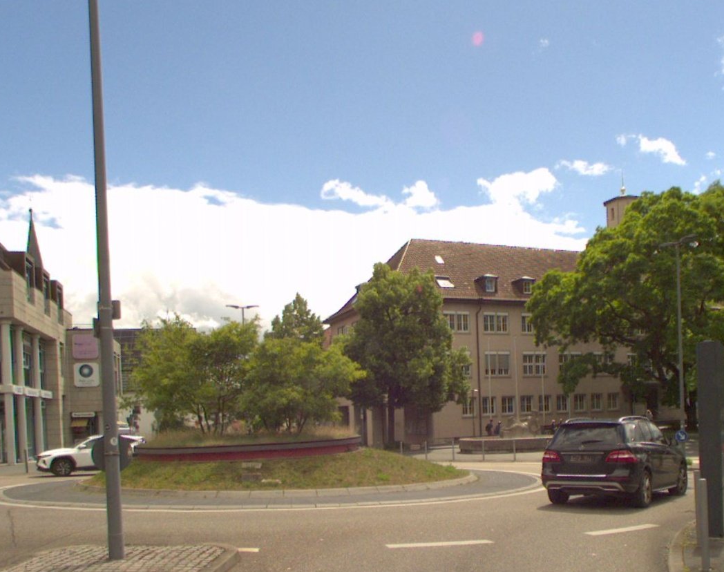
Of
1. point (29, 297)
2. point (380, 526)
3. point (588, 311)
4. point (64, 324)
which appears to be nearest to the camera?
point (380, 526)

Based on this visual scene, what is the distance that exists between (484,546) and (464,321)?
4791 cm

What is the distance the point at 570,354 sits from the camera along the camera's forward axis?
53931mm

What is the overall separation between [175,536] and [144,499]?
6123 millimetres

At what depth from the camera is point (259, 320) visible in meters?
20.5

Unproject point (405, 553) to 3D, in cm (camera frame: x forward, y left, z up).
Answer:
(779, -54, -323)

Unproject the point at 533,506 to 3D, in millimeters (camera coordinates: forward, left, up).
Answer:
(12733, -3457, -4295)

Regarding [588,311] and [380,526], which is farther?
[588,311]

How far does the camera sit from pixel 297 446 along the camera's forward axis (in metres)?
17.8

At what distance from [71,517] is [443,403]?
34298mm

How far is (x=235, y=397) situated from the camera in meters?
20.1

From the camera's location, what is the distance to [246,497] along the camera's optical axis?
1506 centimetres

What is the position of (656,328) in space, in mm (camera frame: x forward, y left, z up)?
(42737, -18960, -2724)

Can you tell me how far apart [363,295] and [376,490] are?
1162 inches

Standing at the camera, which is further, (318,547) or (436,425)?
(436,425)

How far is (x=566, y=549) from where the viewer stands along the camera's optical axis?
312 inches

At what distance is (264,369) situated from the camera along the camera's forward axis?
61.5ft

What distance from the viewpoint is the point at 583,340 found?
51113 millimetres

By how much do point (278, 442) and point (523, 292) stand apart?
1738 inches

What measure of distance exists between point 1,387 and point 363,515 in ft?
91.2

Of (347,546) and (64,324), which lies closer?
(347,546)

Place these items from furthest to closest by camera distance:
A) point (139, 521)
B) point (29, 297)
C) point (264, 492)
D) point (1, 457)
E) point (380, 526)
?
point (29, 297)
point (1, 457)
point (264, 492)
point (139, 521)
point (380, 526)

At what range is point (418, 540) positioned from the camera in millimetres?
8663
